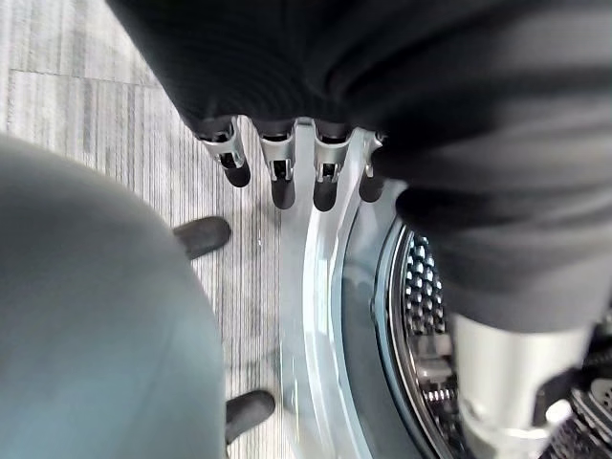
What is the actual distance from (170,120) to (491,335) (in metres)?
0.642

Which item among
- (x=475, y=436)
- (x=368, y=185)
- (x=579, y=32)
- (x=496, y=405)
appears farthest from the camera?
(x=368, y=185)

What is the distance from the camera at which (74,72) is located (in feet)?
1.744

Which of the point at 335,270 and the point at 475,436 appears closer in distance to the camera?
the point at 475,436

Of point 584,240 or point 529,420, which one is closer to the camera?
point 584,240

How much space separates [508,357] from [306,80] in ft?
0.306

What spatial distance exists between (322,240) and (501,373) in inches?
10.04

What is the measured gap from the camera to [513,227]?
0.199ft

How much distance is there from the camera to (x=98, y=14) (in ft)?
1.771

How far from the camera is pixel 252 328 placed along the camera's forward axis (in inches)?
24.16

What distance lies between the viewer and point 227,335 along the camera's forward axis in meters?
0.600

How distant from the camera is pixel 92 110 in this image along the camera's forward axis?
540 mm

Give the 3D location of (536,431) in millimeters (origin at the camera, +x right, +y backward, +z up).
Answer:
(88, -117, -73)

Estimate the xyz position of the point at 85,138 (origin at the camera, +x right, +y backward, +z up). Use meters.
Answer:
(-0.408, -0.537, 0.194)

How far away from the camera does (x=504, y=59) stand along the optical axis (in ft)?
0.162

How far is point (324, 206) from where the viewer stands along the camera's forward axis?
20.2cm

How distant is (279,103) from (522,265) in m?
0.072
